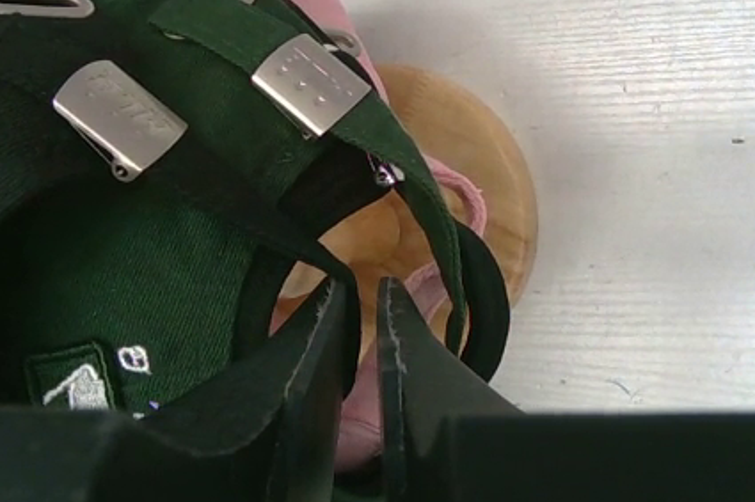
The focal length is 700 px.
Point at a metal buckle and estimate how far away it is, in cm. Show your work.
Location: (132, 130)
Edges: (74, 74), (159, 158)
Size in pixels = √((159 - 74)² + (158 - 74)²) = 120 px
Real size ≈ 2.4 cm
Distance from the camera = focal length · real size / size in pixels = 700 · 2.4 / 120 = 14.0 cm
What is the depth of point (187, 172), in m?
0.134
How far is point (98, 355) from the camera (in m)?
0.136
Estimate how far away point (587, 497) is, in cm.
3.2
